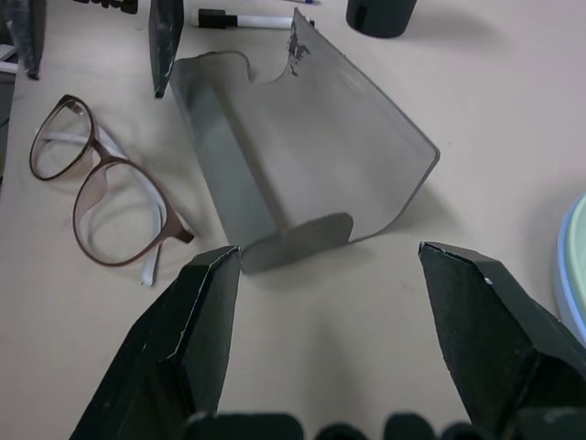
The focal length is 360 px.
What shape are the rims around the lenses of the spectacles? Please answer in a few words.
Rounded, roughly oval
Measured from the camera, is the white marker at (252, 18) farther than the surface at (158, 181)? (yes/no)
Yes
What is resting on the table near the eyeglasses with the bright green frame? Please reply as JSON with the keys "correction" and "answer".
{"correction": "The eyeglasses have a brownish frame, not a bright green one.", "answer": "a grey scoop-like object with bent edges"}
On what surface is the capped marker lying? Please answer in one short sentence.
The marker is lying on the pale tabletop.
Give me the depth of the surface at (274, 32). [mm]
315 millimeters
